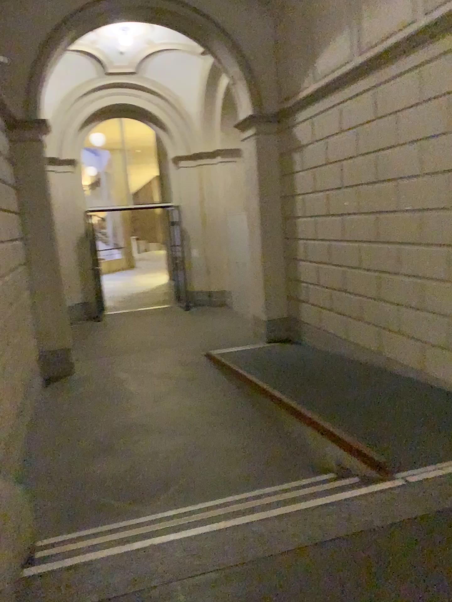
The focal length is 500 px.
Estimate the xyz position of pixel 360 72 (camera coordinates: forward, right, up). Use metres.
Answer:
(4.75, 1.29, 2.11)

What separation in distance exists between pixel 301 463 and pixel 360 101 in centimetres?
338

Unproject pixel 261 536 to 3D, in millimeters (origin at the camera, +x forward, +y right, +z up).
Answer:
(2221, 161, -1076)

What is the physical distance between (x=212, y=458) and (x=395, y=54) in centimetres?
367

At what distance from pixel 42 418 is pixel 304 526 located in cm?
332

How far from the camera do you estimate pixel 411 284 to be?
4.42 metres

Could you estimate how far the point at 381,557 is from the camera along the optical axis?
6.71 ft

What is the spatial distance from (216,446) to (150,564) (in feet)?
6.37

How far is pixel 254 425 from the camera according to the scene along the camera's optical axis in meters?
4.37

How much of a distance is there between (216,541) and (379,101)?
3.92 m

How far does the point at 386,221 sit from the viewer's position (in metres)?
4.65

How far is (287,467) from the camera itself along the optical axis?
11.6ft

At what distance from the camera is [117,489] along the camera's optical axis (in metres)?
3.47

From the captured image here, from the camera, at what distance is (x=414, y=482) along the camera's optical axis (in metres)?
2.56

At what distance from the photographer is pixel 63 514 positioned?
3211 mm

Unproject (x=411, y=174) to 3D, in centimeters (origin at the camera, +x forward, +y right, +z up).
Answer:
(421, 157, 101)

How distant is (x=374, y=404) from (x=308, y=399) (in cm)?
53

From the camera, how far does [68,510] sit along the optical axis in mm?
3260
